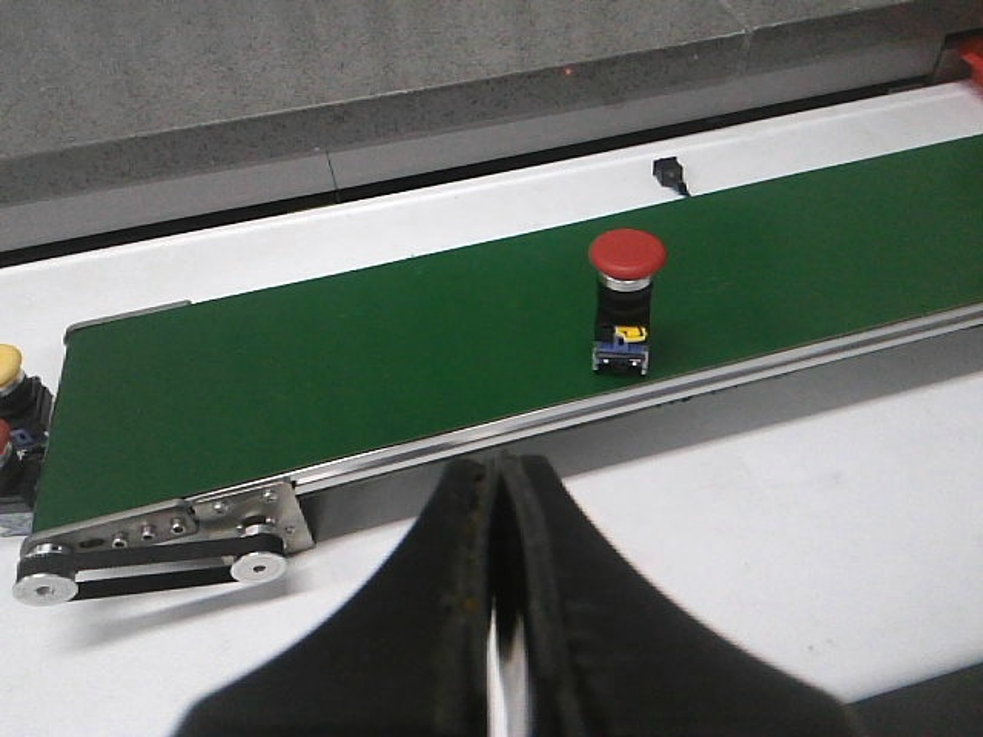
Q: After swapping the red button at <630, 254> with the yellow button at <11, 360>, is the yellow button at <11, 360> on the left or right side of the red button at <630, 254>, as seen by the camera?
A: right
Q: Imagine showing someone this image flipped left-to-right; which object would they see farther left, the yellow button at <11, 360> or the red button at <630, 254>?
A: the red button
